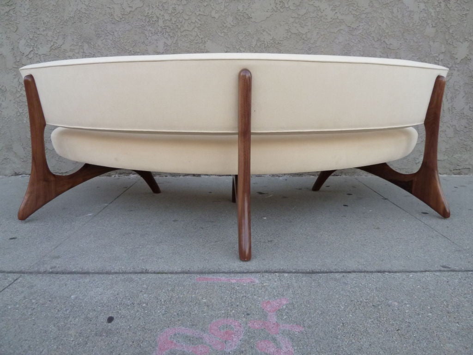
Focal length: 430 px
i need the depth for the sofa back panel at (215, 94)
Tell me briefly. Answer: 6 feet or so.
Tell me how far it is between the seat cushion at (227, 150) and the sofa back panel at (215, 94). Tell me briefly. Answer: Close to 1 foot.
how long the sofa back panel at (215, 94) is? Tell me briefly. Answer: close to 6 feet
